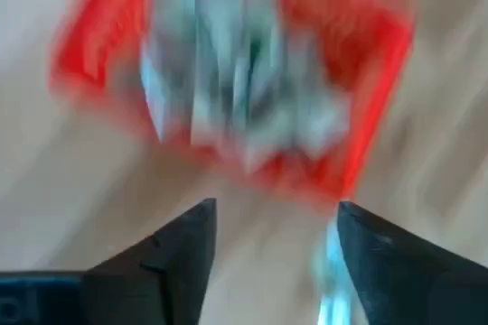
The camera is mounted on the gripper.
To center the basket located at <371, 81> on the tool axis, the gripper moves 5.7 cm right and 4.3 cm up.
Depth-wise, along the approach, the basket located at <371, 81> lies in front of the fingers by 7.9 cm.
